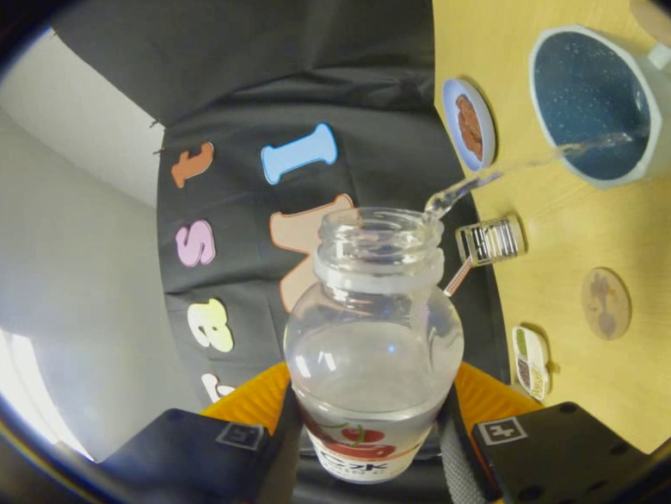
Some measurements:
Between point (446, 401) and point (181, 152), the nearer to the camera turns out to be point (446, 401).
The distance between the camera and point (284, 275) comes out to 87.0 centimetres.
Measured point to point, point (284, 275) and point (492, 331) are 65.4 centimetres apart.
The distance between the camera and point (492, 331) comes out to 68.3 centimetres.
For point (566, 119) versus point (292, 178), the deeper object is point (292, 178).
From where the picture was taken, point (169, 371) is about 198.2 centimetres away.
As the crow flies, point (169, 371) to point (566, 119) is 282.9 centimetres.
